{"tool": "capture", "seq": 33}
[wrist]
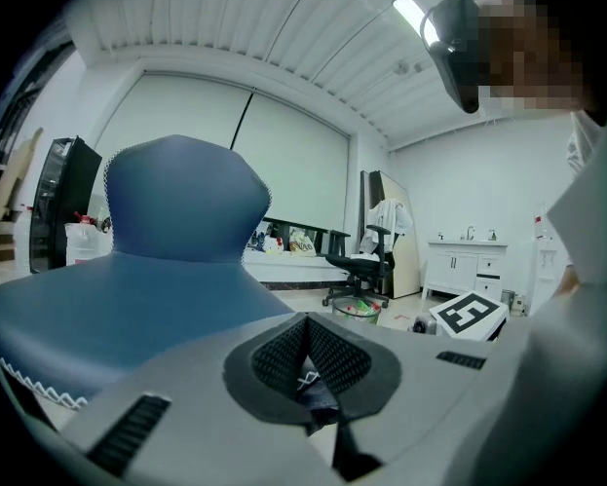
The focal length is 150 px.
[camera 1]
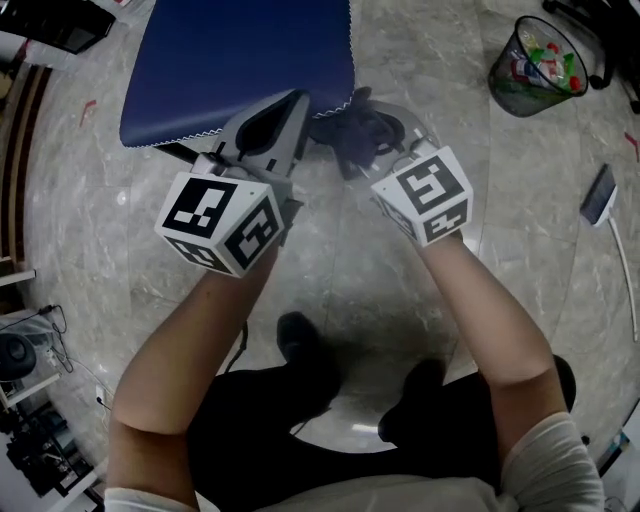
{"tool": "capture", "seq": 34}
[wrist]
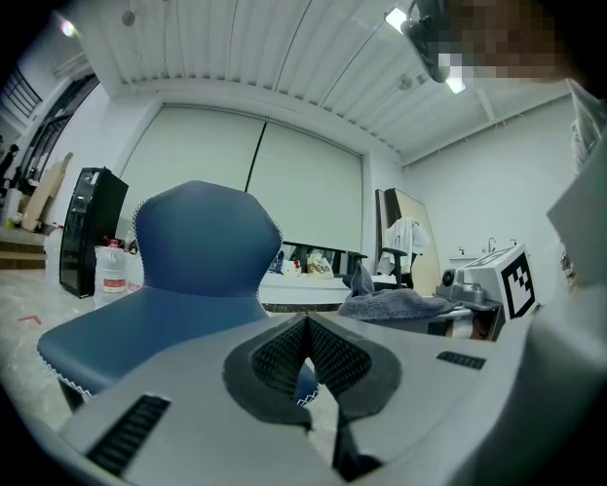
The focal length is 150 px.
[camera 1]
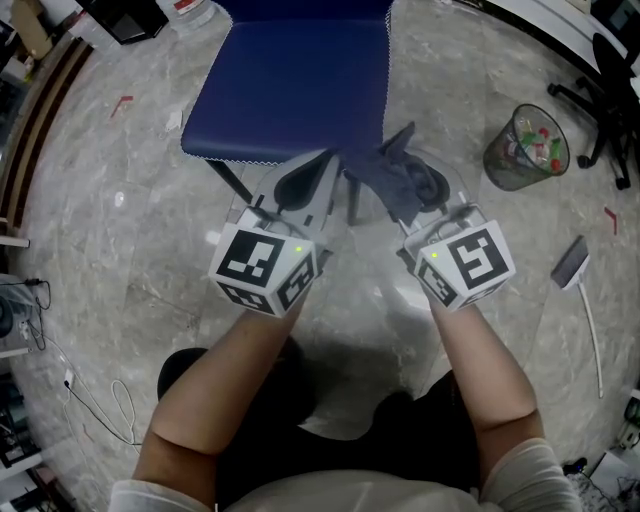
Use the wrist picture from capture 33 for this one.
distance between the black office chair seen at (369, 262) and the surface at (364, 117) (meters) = 2.63
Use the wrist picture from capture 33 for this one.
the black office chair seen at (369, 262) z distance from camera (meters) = 1.14
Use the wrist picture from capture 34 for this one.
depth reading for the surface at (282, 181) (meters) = 1.84
